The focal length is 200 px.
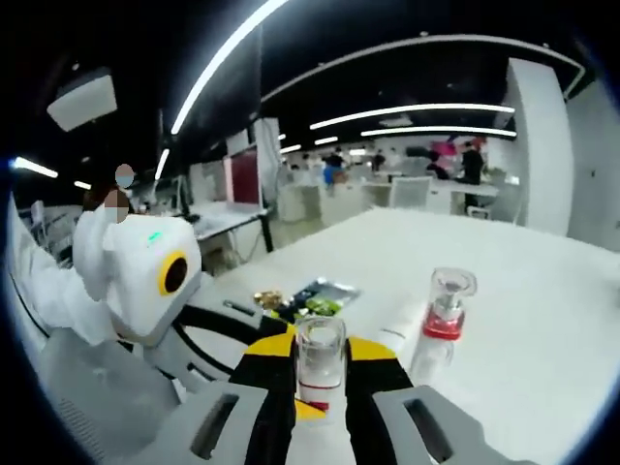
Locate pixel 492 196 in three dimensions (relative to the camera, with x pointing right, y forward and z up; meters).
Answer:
(1.781, 1.572, 0.487)

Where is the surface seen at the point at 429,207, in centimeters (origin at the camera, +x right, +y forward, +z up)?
(117.5, 202.9, 38.2)

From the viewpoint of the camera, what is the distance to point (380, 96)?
10.833ft

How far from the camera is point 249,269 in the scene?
57.7 centimetres

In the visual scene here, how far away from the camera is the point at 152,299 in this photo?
0.250 ft

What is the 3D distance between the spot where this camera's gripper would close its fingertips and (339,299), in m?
0.276

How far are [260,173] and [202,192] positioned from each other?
167.30 inches

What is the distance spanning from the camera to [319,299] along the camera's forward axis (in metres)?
0.402

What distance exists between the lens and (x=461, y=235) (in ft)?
2.075

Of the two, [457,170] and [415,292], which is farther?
[457,170]

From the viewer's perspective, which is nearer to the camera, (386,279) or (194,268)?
(194,268)

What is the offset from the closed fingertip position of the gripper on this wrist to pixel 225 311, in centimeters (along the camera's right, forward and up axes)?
(-8.5, 1.0, 0.3)

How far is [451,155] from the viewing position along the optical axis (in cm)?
344.2

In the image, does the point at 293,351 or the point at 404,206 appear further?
the point at 404,206

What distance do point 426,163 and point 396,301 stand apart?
4.236 meters

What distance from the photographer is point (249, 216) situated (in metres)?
0.668

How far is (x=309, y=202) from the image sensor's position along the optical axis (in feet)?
12.016

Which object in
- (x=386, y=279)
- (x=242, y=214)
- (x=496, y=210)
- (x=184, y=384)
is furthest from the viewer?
(x=496, y=210)

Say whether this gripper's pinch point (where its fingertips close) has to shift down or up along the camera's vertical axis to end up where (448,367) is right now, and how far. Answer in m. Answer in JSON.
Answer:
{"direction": "down", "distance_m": 0.117}

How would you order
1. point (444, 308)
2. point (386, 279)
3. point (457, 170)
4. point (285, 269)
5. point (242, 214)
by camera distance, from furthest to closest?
1. point (457, 170)
2. point (242, 214)
3. point (285, 269)
4. point (386, 279)
5. point (444, 308)

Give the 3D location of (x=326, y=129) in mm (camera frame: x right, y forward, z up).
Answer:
(96, 4381, 2704)

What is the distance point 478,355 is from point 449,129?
4681 millimetres

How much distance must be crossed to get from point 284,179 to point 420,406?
13.823ft

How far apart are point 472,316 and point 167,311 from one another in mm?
418

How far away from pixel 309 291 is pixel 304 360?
13.58 inches

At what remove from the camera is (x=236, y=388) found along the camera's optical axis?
0.050 metres

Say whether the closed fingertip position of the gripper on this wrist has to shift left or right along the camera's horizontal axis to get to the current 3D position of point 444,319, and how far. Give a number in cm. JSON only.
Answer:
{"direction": "right", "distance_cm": 8.7}
